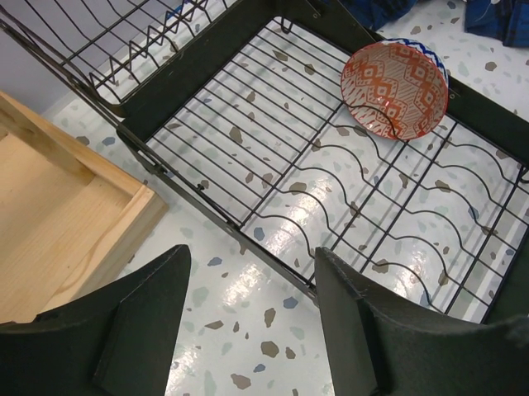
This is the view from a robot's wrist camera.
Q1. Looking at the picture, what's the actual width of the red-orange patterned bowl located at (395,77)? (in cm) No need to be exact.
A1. 11 centimeters.

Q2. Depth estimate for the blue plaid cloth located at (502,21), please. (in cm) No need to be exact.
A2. 45 centimeters.

